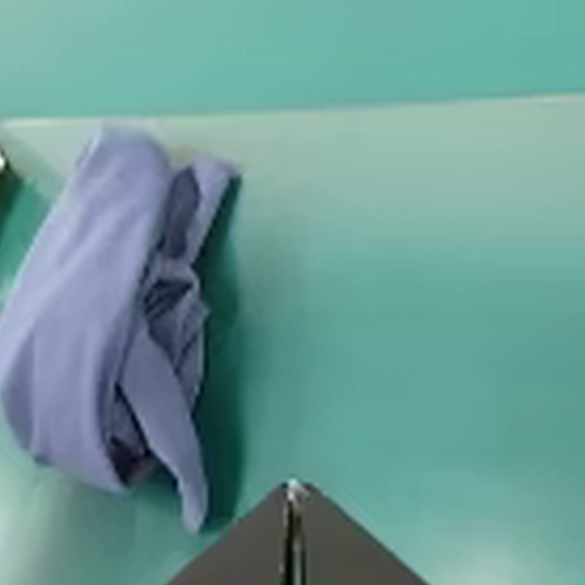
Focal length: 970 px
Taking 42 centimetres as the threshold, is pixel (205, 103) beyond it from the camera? yes
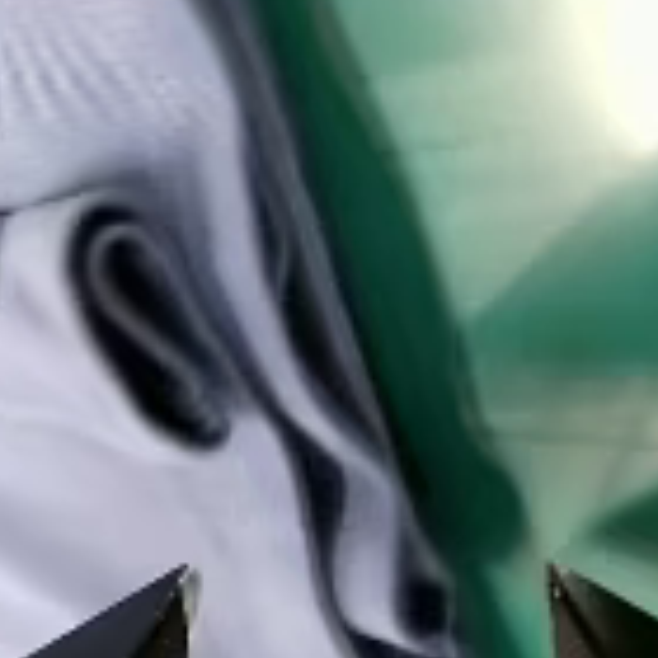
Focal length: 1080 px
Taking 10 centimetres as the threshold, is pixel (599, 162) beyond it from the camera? yes
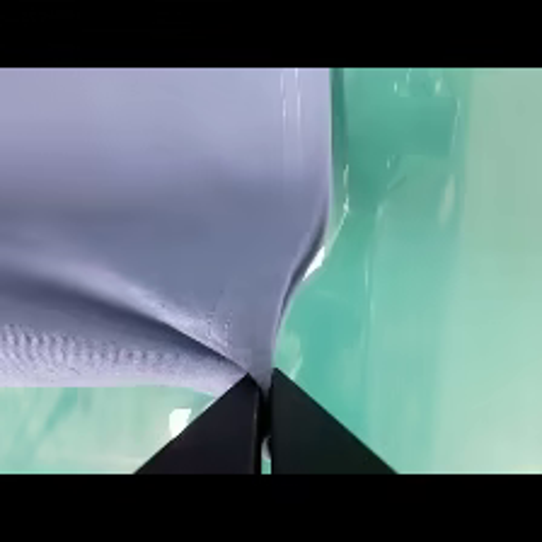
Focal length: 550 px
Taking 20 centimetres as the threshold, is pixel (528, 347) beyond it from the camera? yes
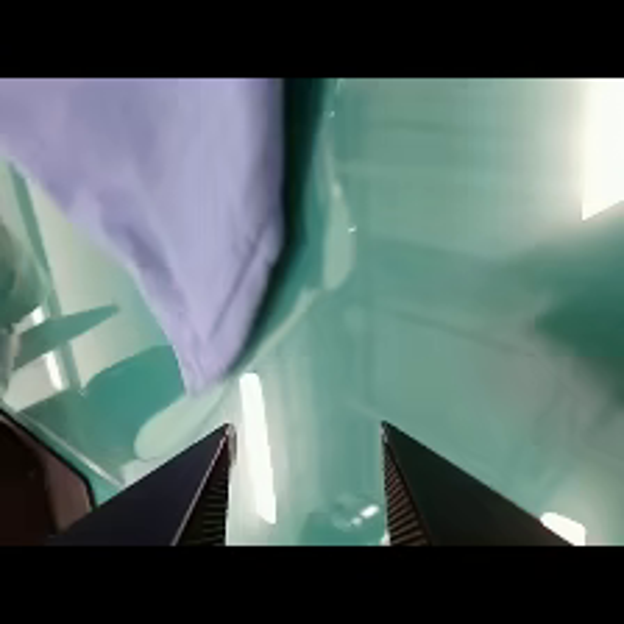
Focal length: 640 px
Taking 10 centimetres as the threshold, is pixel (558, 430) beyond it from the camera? yes
